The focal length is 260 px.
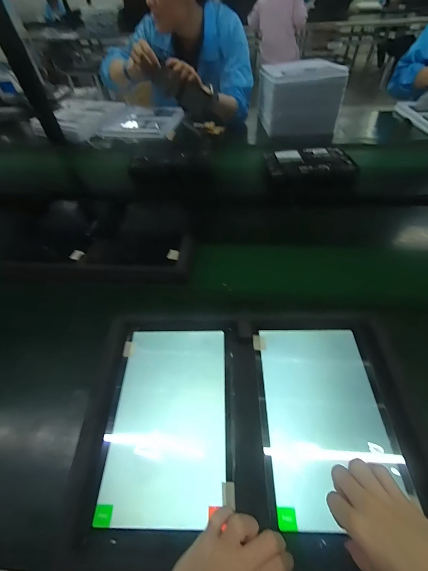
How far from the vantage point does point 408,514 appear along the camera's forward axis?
227 millimetres

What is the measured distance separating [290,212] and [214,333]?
0.48 meters

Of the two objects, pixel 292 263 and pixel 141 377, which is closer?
pixel 141 377

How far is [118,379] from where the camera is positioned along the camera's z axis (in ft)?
1.25

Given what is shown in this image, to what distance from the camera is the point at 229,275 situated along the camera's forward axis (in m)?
0.59

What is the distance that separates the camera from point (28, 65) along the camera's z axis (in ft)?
2.60

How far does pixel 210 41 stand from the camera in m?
0.93

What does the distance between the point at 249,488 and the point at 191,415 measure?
10.8 cm

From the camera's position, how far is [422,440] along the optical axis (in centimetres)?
30.7

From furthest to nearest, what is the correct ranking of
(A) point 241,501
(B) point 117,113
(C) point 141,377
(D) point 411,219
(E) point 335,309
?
(B) point 117,113 → (D) point 411,219 → (E) point 335,309 → (C) point 141,377 → (A) point 241,501

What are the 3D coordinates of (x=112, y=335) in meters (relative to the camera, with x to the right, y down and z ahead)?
(-0.161, 0.079, 0.406)

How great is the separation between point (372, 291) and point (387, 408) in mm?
194

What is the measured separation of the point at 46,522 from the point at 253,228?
0.71 metres

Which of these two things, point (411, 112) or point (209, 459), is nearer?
point (209, 459)

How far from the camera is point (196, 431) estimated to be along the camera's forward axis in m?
0.34

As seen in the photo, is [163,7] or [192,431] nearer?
[192,431]

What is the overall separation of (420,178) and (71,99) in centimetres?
153.7

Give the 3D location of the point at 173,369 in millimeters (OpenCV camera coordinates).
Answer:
(-62, 128, 389)

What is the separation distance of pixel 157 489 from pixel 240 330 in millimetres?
226

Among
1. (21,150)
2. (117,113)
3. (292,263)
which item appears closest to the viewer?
(292,263)

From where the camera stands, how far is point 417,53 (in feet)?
3.36

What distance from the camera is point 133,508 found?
0.30m

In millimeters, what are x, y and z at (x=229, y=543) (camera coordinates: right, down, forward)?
(14, 236, 234)
